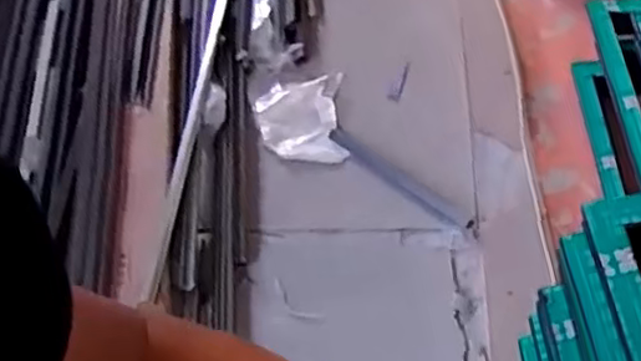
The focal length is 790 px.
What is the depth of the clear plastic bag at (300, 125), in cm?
187.4
